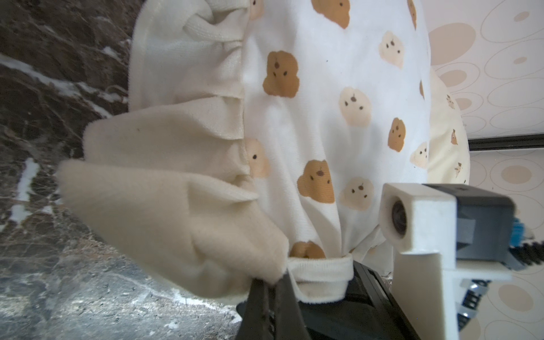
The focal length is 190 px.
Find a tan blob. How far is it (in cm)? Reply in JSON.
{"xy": [280, 84], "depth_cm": 13.3}
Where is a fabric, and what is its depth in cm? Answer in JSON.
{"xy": [448, 156], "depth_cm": 37.0}
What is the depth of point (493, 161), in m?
0.64
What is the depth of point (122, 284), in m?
0.15
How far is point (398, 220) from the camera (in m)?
0.10
